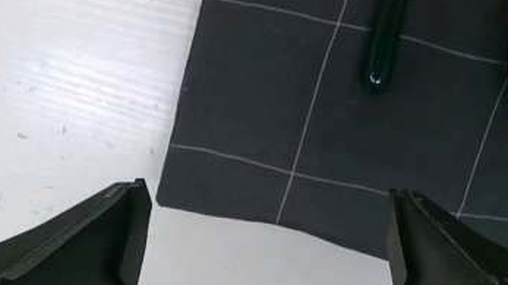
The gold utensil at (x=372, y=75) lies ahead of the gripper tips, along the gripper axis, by 13 cm.
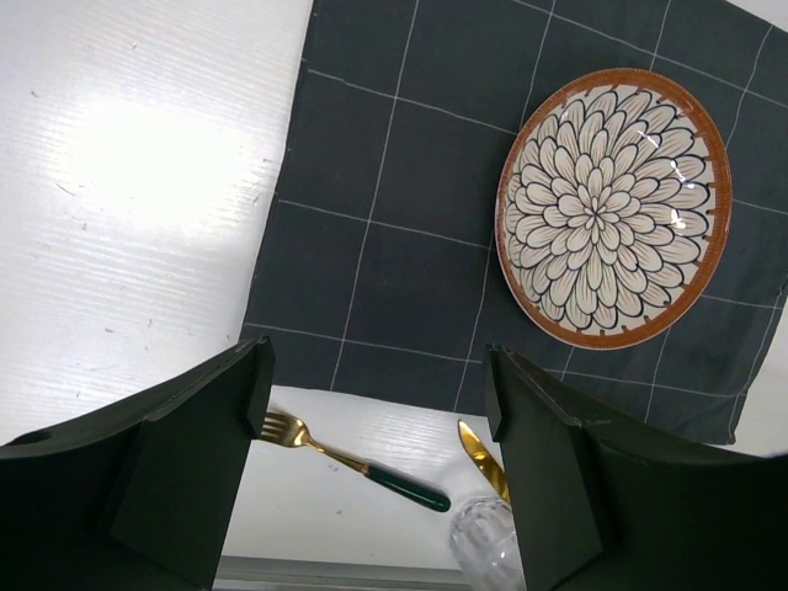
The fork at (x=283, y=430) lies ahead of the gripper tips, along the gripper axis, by 7 cm.
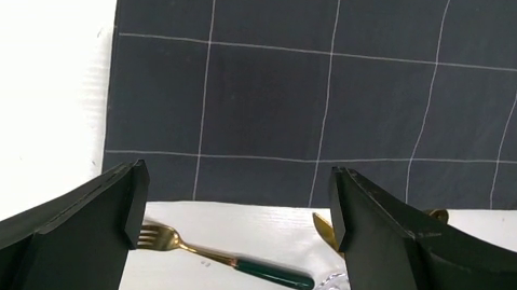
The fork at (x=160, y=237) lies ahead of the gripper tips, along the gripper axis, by 7 cm.
